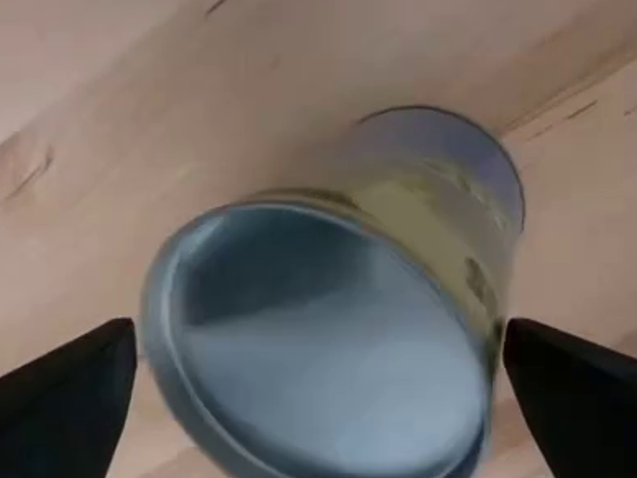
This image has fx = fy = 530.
The camera sees the point at [56, 41] at a depth of 0.154 m.
The point at [631, 217] appears at a camera distance of 0.213 m.
The distance from the camera to the point at [224, 163] is 0.177 m.
